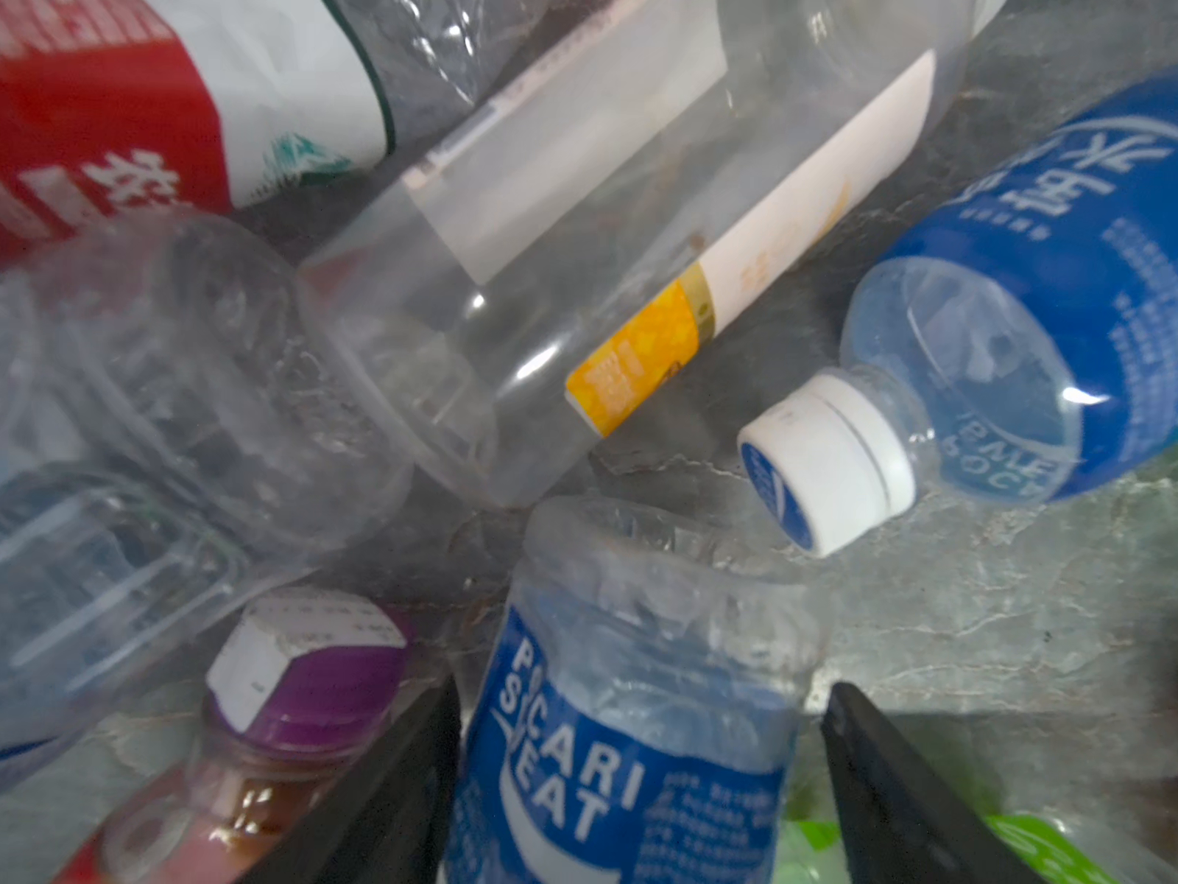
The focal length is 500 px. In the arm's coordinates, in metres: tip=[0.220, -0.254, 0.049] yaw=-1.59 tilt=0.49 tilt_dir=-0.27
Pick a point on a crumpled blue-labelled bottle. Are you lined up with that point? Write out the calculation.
Crumpled blue-labelled bottle: at (625, 750)
Going straight down, the gripper lands at: (625, 722)
Error right in the picture ≈ -0.003 m
Error up in the picture ≈ 0.009 m, after correcting for the viewing angle (in raw pixels, the point is below the landing spot)
Picture right, in the arm's axes = (cos(yaw), sin(yaw)) = (cos(-1.59), sin(-1.59)) = (-0.019, -1.000)
Picture up, in the arm's axes = (-sin(yaw), cos(yaw)) = (1.000, -0.019)
Move = error right × picture right + error up × picture up = -0.003 × (-0.019, -1.000) + 0.009 × (1.000, -0.019) = (0.009, 0.003) m
Target = tip + move = (0.220, -0.254) + (0.009, 0.003) = (0.229, -0.251) m
Length of the move = √(0.009² + 0.003²) = 0.009 m
Lined up (within 0.02 m)? 0.009 < 0.02, so yes
